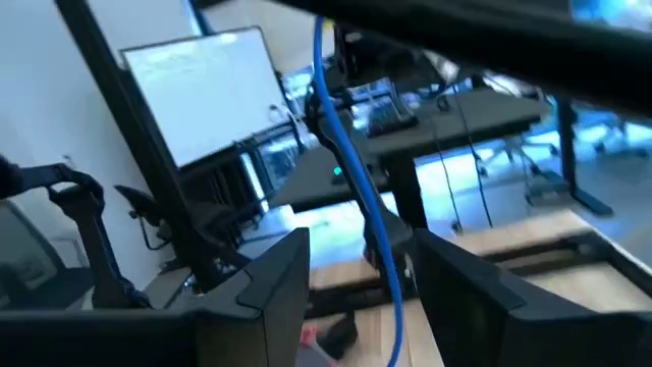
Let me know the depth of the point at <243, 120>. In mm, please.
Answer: 2940 mm
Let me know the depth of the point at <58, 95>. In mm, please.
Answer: 2446 mm
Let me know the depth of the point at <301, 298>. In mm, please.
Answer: 88 mm
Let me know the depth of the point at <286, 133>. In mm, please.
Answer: 3268 mm
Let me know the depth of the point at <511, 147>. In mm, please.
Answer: 3023 mm
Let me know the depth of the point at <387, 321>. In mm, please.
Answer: 600 mm
